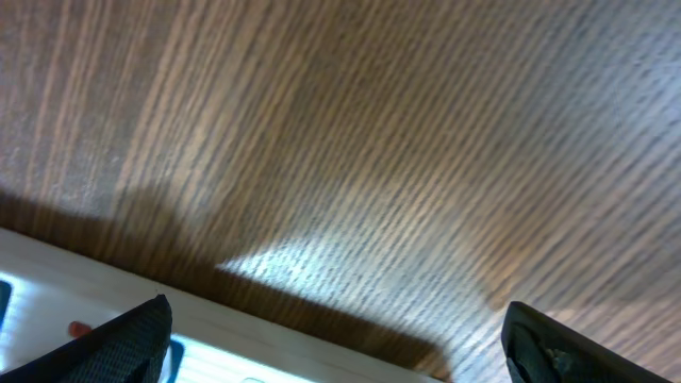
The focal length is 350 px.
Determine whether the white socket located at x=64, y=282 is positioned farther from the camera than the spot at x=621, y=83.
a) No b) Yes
b)

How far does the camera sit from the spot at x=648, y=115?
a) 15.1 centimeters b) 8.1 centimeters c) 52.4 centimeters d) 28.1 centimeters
b)

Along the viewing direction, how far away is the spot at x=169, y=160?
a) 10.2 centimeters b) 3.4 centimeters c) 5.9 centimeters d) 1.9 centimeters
a)

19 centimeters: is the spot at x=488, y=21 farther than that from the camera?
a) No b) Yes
a)

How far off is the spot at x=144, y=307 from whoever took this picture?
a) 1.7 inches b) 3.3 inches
b)

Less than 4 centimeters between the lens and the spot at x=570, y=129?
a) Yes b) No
b)

